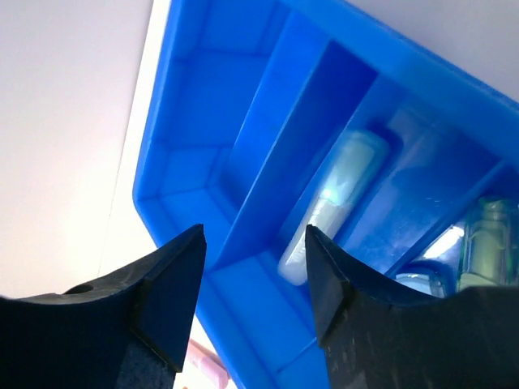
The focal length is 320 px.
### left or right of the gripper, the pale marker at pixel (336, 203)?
Right.

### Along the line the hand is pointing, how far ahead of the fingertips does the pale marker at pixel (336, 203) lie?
Around 3.8 cm.

